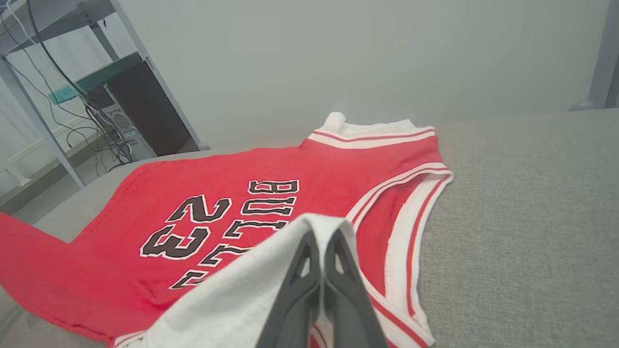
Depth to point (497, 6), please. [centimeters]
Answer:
45.6 cm
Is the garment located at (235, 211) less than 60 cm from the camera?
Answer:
Yes
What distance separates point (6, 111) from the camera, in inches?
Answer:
54.1 in
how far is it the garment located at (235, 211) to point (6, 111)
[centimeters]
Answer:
176.6 cm
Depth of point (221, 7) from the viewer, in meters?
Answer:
0.611 m
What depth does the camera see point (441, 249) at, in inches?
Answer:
7.6 in
